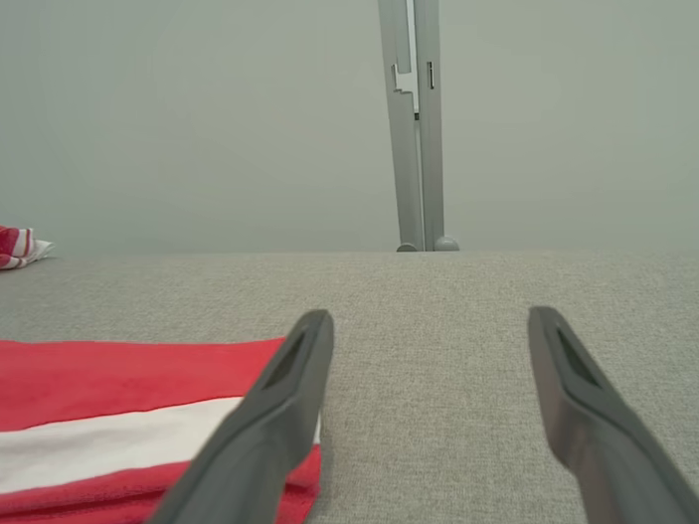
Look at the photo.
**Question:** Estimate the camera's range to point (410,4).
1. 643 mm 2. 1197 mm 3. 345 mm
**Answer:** 1. 643 mm

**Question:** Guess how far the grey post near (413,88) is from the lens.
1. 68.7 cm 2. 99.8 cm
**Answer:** 1. 68.7 cm

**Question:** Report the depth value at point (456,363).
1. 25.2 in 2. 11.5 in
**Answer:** 2. 11.5 in

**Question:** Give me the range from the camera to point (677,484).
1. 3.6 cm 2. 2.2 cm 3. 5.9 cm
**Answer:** 3. 5.9 cm

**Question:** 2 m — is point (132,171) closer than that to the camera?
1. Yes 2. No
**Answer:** 1. Yes

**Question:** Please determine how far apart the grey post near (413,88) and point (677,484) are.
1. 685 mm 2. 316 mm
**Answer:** 1. 685 mm

